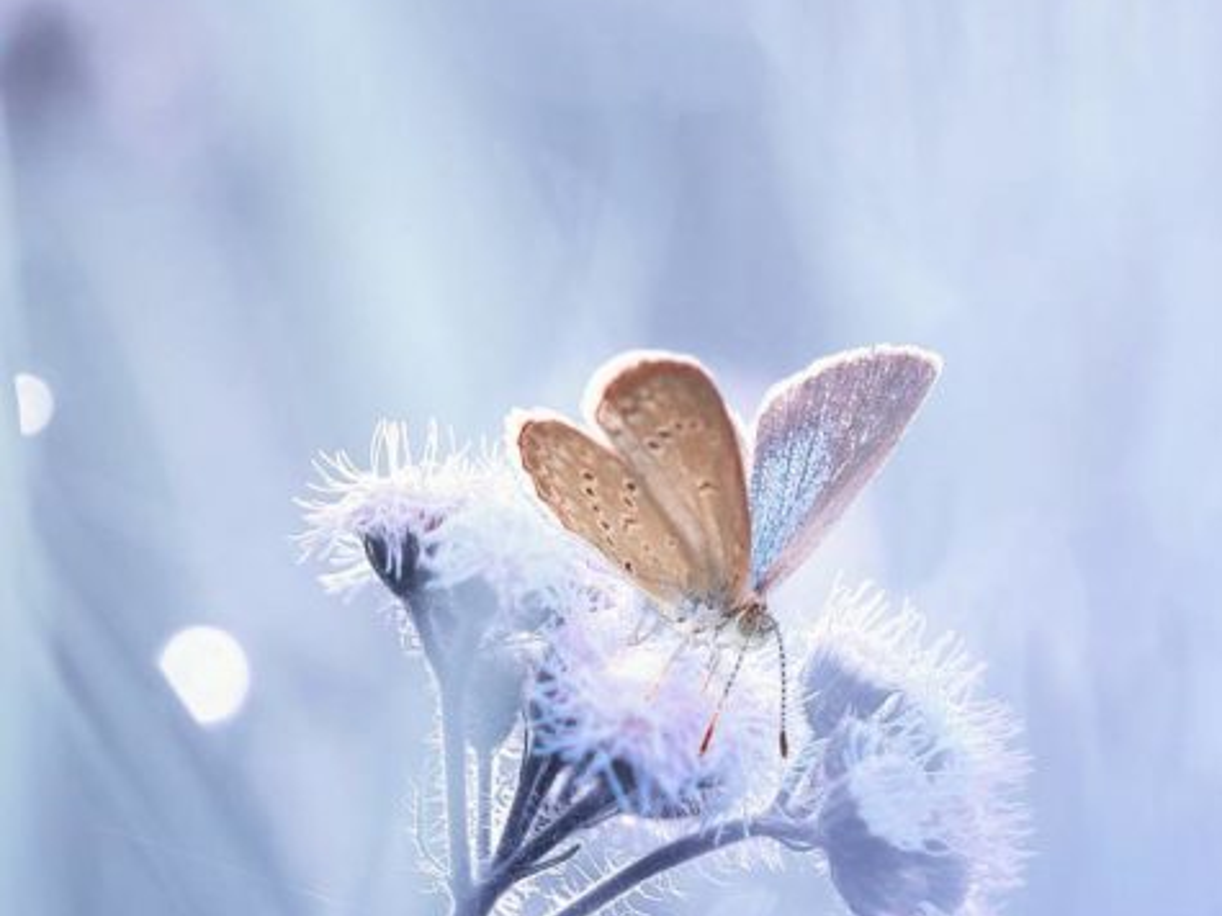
the butterfly z-depth	10.4 cm
the side branch at (629, 883) depth from viewpoint	10.8 cm
the point at (881, 672) depth value	11.9 cm
distance camera to the point at (662, 456)	10.3 cm
